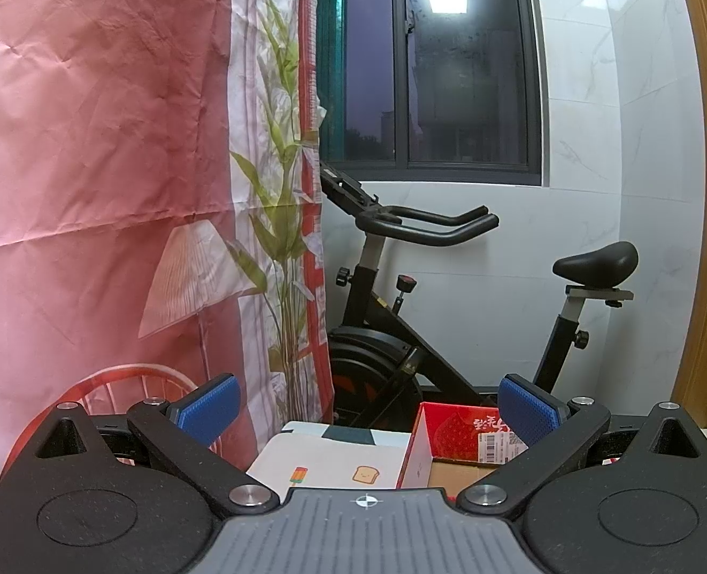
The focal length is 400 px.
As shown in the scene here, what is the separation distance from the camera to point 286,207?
2.520ft

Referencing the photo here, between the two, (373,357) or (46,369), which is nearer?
(46,369)

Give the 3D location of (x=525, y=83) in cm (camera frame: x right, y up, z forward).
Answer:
(62.7, 74.8, 123.5)

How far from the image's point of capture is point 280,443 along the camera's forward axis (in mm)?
737

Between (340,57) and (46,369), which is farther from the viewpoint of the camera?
(340,57)

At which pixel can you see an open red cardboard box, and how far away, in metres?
[461, 436], 0.636 metres

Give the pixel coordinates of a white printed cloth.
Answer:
(332, 463)

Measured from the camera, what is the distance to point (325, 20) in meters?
1.429

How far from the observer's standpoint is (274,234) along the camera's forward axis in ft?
2.399

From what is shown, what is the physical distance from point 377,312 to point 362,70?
3.186 ft

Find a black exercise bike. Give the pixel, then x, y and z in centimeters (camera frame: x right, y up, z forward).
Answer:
[407,351], at (15.2, -18.2, 111.2)

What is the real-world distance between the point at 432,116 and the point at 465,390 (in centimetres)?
96.5

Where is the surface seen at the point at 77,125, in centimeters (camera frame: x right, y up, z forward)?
(-26.4, 15.2, 29.2)

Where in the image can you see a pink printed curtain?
[81, 137]

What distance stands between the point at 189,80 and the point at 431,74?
44.80 inches

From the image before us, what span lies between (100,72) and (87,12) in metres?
0.072

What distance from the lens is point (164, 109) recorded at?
1.348ft

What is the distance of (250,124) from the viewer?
24.09 inches

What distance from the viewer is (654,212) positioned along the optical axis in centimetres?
87.3

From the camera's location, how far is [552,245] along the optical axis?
1212mm

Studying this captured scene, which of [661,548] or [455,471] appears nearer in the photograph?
[661,548]
